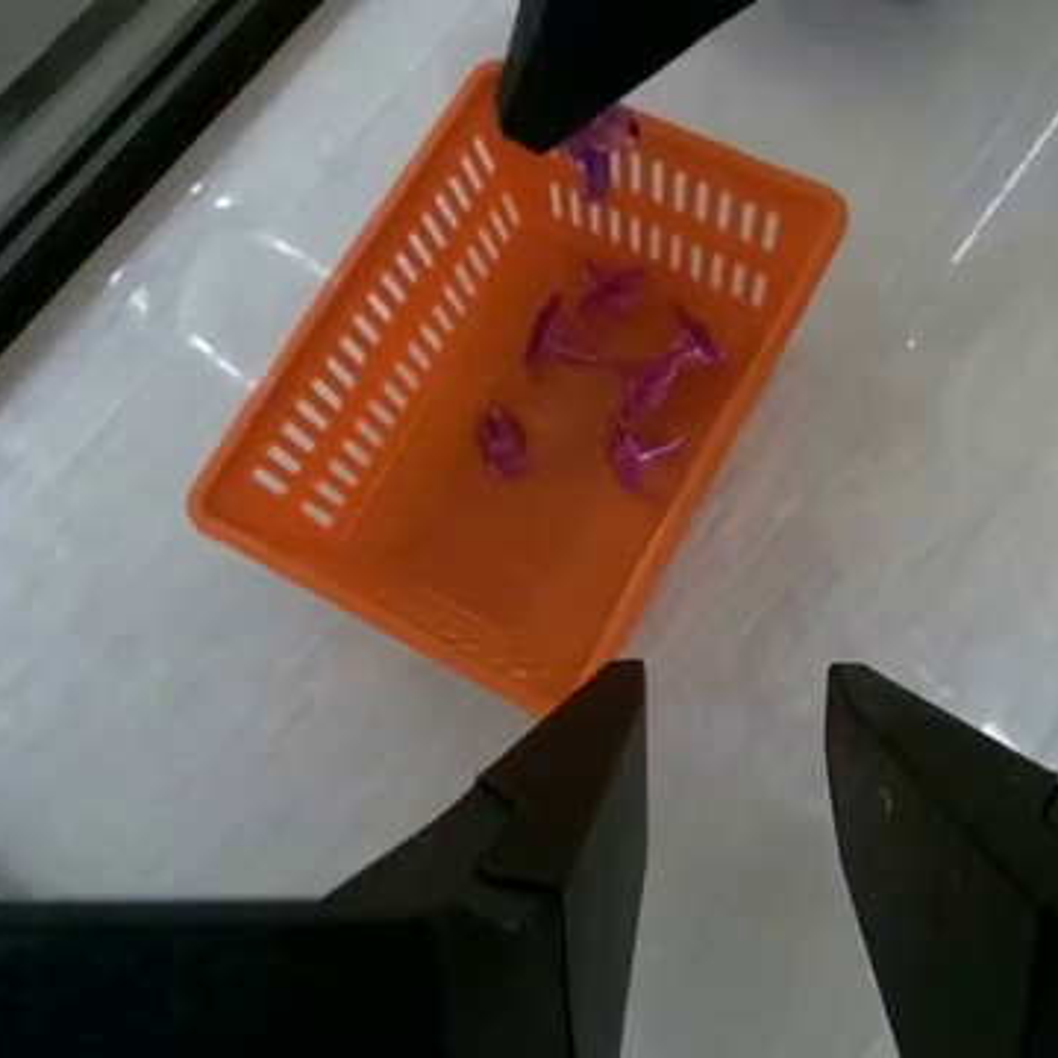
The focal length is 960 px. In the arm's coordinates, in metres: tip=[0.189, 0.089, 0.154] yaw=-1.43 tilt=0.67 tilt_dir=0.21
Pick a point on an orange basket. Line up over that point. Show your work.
Orange basket: at (504, 571)
Where the gripper would land: (724, 792)
Offset right in the image ~ -0.063 m
Offset up in the image ~ 0.063 m
Image right, in the arm's axes = (cos(yaw), sin(yaw)) = (cos(-1.43), sin(-1.43)) = (0.140, -0.990)
Image up, in the arm's axes = (-sin(yaw), cos(yaw)) = (0.990, 0.140)
Move = offset right * image right + offset up * image up = -0.063 * (0.140, -0.990) + 0.063 * (0.990, 0.140) = (0.054, 0.071) m
Goal = tip + move = (0.189, 0.089) + (0.054, 0.071) = (0.243, 0.160) m
Length of the move = sqrt(0.054**2 + 0.071**2) = 0.089 m
Lined up to begin with (within 0.02 m)? 0.089 >= 0.02, so no
